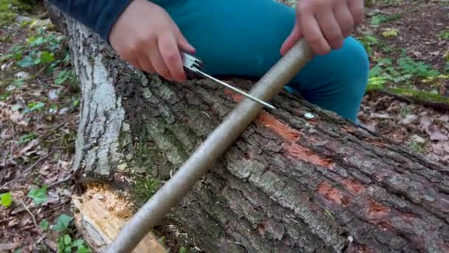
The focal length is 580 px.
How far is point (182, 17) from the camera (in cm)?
67.3
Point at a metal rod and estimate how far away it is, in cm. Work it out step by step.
Position in the image: (235, 89)
Edge pixels: (196, 70), (275, 108)
Size in the image = sqrt((275 - 196)^2 + (108 - 70)^2) = 88 px
True size ≈ 9.0 cm
Depth = focal length * true size / size in the image = 580 * 9.0 / 88 = 59.3 cm
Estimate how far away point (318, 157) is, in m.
0.61
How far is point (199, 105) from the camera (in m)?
0.70
